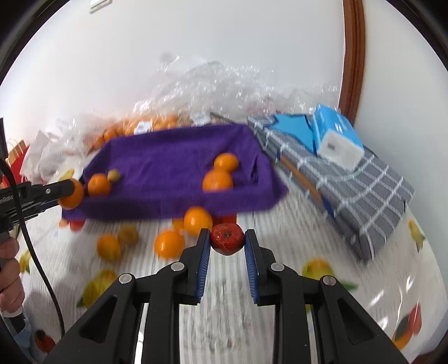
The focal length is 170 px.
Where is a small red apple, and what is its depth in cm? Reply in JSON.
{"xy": [227, 242], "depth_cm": 10.7}
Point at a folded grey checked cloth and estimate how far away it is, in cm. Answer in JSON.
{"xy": [350, 185], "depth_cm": 23.1}
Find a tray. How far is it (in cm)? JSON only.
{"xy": [173, 165], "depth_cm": 29.7}
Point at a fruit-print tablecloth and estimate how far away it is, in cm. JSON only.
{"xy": [308, 251], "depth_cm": 17.7}
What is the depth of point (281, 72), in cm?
41.5
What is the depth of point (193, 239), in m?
0.197
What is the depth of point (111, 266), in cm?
16.2
